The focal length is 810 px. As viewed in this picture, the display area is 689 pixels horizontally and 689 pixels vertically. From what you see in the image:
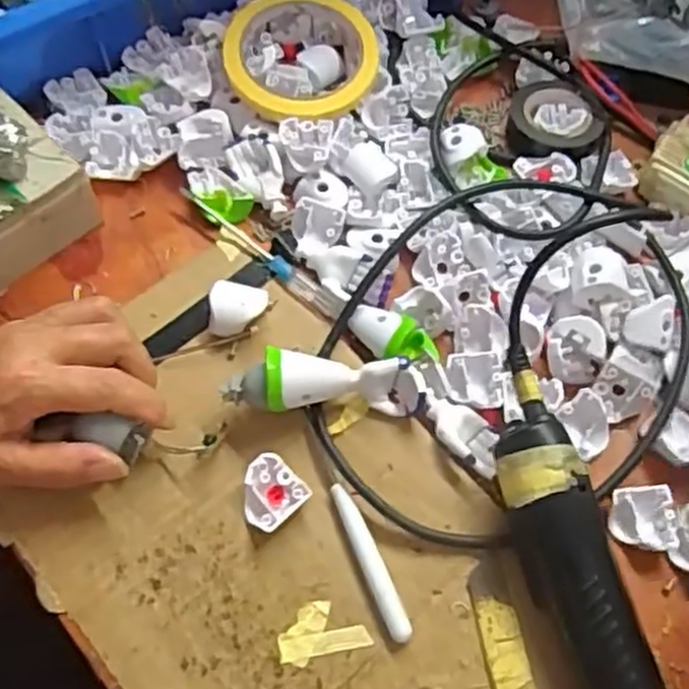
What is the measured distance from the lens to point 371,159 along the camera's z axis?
49.9 centimetres

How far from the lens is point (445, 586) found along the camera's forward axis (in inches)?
15.72

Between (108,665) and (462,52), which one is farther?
(462,52)

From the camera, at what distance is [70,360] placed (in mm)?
395

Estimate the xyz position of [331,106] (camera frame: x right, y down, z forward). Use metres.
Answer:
(-0.008, -0.151, 0.506)

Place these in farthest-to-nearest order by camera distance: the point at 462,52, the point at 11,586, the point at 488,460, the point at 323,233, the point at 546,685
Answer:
1. the point at 11,586
2. the point at 462,52
3. the point at 323,233
4. the point at 488,460
5. the point at 546,685

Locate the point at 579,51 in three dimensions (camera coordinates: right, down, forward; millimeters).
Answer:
(155, -194, 525)

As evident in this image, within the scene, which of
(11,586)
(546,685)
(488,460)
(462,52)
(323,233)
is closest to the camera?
(546,685)

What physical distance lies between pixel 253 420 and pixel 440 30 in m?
0.304

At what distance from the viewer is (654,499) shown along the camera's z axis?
0.415 metres

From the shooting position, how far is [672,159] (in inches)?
18.87

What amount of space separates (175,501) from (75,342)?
0.094 metres

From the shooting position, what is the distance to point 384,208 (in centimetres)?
49.2

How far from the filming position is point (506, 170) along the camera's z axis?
50.3 cm

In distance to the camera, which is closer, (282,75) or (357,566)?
(357,566)

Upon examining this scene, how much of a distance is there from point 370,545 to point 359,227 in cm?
18.6

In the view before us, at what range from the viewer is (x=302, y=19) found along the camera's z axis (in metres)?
0.550

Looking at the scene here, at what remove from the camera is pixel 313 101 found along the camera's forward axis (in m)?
0.507

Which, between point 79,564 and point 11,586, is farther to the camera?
point 11,586

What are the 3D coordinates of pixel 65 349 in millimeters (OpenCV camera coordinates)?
(-135, 2, 396)

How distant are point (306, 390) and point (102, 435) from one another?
0.102 meters

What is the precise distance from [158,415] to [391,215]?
18.8cm
